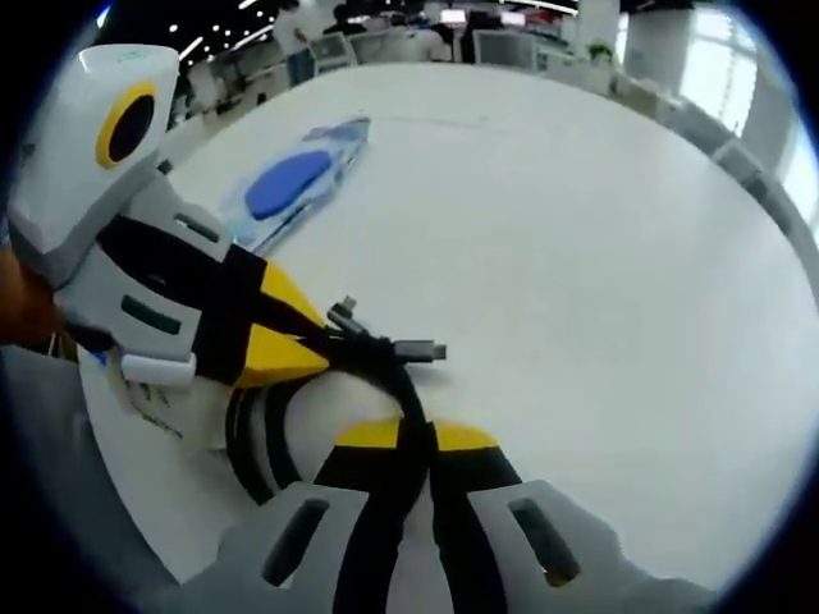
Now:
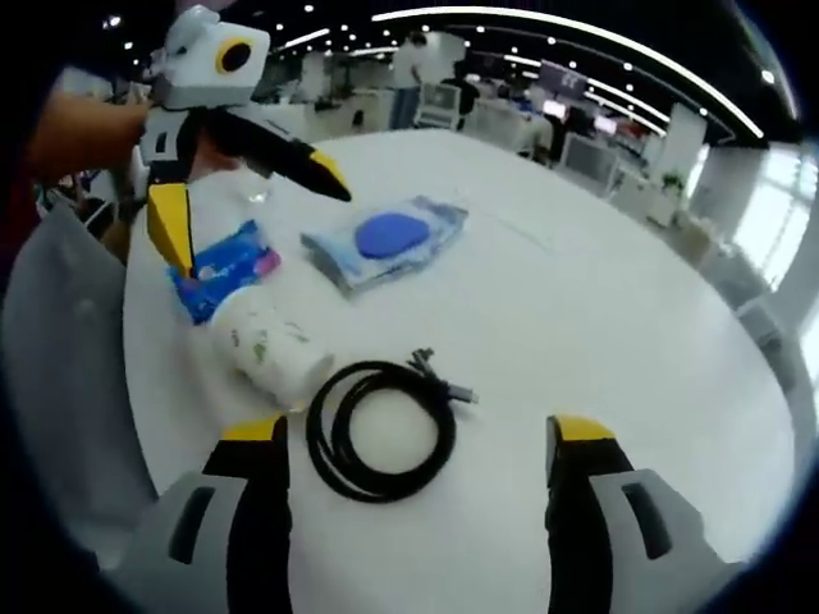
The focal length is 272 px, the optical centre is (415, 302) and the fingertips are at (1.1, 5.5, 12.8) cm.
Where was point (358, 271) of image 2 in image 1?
[252, 239]
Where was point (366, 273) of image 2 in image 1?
[261, 236]
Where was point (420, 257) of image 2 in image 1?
[322, 189]
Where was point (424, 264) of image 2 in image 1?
[328, 194]
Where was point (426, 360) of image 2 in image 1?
[348, 317]
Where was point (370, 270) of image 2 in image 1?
[265, 231]
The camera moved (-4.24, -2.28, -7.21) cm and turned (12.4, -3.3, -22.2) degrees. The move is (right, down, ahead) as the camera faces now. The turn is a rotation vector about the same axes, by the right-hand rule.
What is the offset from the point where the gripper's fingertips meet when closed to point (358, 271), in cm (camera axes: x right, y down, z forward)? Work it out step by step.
Match in image 1: (252, 239)
Lens distortion: too large to triangulate
Depth by eye ≈ 28.1 cm
Right of the camera = (x - centre x) * depth / focal length = (358 - 415) * 28.1 / 272 = -5.9 cm
Down from the camera = (y - centre y) * depth / focal length = (271 - 302) * 28.1 / 272 = -3.2 cm
From the fingertips = (right, down, depth) - fingertips = (-5.9, -3.2, 28.1) - (1.1, 5.5, 12.8) = (-7.0, -8.7, 15.3) cm
Would the fingertips close on that exact spot? no
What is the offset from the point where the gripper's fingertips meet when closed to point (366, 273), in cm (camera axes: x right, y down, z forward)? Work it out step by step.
Match in image 1: (261, 236)
Lens distortion: too large to triangulate
Depth by eye ≈ 28.4 cm
Right of the camera = (x - centre x) * depth / focal length = (366 - 415) * 28.4 / 272 = -5.1 cm
Down from the camera = (y - centre y) * depth / focal length = (273 - 302) * 28.4 / 272 = -3.0 cm
From the fingertips = (right, down, depth) - fingertips = (-5.1, -3.0, 28.4) - (1.1, 5.5, 12.8) = (-6.2, -8.5, 15.6) cm
Would the fingertips close on that exact spot? no
